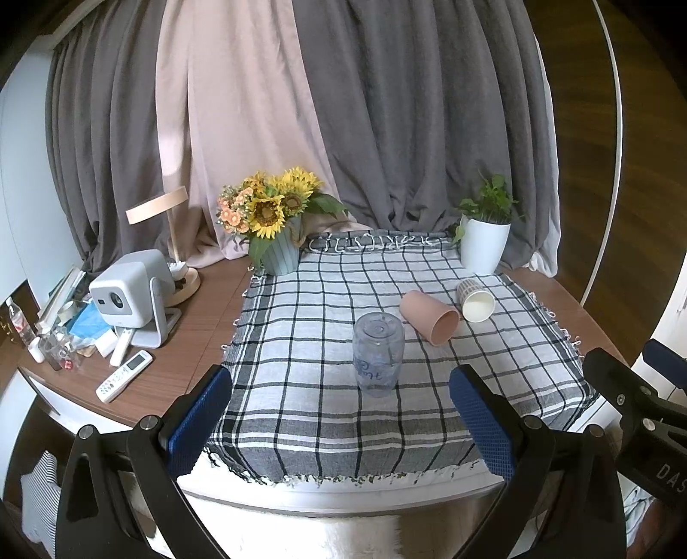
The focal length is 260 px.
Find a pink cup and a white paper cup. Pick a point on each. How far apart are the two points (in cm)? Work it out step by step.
Pink cup: pixel (428, 315), depth ≈ 44.2 cm
White paper cup: pixel (475, 299), depth ≈ 48.8 cm
Difference across the image ≈ 12.5 cm
Depth difference = 48.8 - 44.2 = 4.6 cm
Total distance = √(difference across the image² + depth difference²) = √(12.5² + 4.6²) = 13.3 cm
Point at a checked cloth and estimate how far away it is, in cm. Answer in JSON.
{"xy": [299, 416], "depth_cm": 35.5}
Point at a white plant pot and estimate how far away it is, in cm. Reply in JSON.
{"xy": [483, 243], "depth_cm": 59.8}
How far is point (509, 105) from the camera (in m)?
0.47
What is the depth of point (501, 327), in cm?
47.6
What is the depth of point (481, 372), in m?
0.39
